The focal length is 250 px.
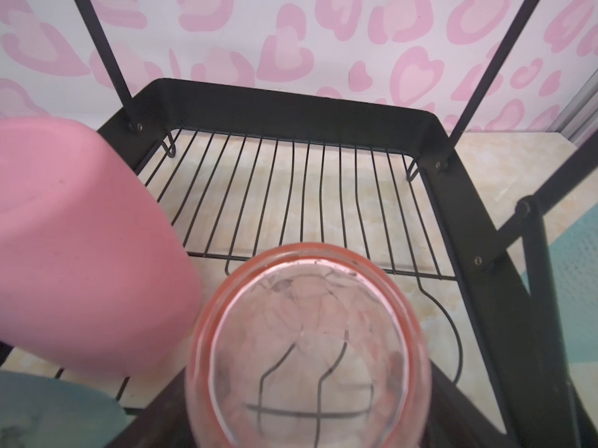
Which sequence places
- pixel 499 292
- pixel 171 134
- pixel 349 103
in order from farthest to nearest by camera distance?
pixel 171 134 > pixel 349 103 > pixel 499 292

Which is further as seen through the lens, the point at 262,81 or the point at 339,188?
the point at 262,81

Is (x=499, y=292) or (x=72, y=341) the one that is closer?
(x=72, y=341)

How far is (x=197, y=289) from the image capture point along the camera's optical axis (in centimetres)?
16.1

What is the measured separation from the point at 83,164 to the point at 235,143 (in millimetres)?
217

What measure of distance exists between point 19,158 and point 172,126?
21.1cm

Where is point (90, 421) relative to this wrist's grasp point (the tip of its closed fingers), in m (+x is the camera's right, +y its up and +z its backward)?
(-0.086, -0.023, -0.009)

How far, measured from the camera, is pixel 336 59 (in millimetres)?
310

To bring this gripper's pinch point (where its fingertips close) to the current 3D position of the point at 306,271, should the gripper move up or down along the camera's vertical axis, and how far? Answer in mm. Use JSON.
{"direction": "up", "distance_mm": 36}

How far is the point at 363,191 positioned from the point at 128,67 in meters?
0.30

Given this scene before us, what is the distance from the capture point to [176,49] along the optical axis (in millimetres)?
287

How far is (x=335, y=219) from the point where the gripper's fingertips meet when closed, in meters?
0.16

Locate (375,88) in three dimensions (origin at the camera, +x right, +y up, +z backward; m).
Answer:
(0.105, 0.174, -0.341)

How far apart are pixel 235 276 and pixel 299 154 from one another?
23.1 cm

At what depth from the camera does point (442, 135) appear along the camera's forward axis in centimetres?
22.5

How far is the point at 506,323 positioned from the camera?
0.14 m

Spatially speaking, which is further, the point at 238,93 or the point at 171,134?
the point at 171,134

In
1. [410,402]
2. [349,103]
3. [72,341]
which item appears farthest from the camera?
[349,103]

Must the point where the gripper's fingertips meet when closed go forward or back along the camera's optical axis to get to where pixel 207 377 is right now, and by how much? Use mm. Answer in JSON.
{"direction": "back", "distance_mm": 29}

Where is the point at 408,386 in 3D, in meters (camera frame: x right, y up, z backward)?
(0.029, -0.040, -0.065)

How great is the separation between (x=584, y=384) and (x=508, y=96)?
0.37 metres

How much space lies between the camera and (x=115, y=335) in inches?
4.34

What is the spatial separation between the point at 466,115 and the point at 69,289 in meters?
0.25

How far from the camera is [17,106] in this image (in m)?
0.31

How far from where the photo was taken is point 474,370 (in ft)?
0.56

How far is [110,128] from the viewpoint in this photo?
20.0 centimetres

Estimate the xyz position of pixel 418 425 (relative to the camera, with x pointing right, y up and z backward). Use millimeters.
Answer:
(29, -46, -60)
